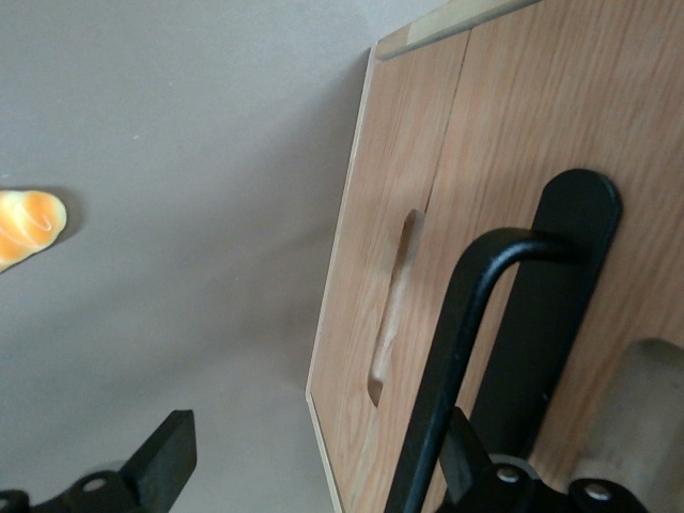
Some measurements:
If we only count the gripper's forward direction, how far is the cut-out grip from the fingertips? 7.9cm
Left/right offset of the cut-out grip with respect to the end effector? 4.1cm right
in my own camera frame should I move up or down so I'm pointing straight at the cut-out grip Up
